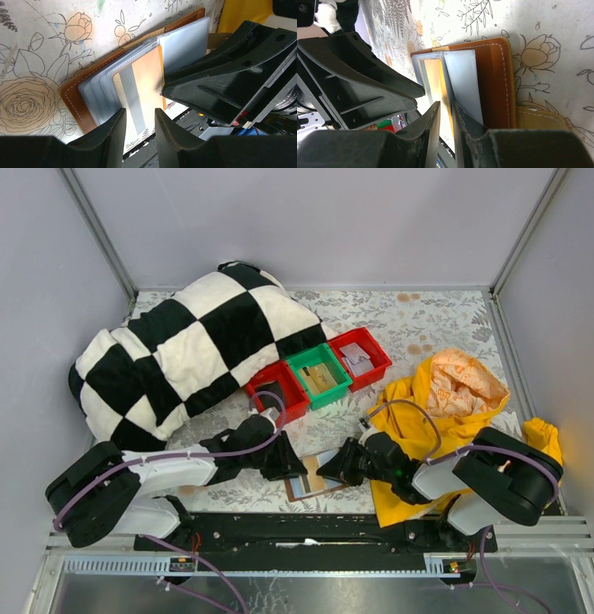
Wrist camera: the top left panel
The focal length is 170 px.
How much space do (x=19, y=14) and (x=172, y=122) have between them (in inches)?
3.91

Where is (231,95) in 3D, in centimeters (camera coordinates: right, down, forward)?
(8.4, 1.2, 17.8)

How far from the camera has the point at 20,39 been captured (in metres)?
0.09

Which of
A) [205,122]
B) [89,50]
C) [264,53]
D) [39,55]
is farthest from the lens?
[205,122]

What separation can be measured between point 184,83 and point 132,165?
0.14m

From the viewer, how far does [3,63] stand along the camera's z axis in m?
0.09

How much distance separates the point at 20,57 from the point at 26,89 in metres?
0.02

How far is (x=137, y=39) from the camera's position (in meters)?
0.14

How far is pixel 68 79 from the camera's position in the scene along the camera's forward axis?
0.11m

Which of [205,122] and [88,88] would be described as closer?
[88,88]

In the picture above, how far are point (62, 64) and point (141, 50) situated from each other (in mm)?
60

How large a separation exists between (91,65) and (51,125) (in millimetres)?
51

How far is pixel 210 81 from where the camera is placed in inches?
6.64

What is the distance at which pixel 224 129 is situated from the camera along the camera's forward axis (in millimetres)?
616

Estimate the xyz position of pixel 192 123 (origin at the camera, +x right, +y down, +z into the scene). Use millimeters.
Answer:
(84, 76, 337)

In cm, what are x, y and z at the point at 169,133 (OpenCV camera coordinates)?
(1.1, 2.5, 8.8)

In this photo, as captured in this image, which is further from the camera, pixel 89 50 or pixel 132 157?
pixel 132 157

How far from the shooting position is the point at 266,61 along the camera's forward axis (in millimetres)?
160

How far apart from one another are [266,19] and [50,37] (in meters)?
0.22

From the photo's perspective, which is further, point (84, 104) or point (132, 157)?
point (132, 157)

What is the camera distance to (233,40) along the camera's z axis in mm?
187

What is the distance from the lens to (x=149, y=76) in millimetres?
155

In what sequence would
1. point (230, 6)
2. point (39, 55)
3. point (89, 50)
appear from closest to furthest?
point (39, 55), point (89, 50), point (230, 6)
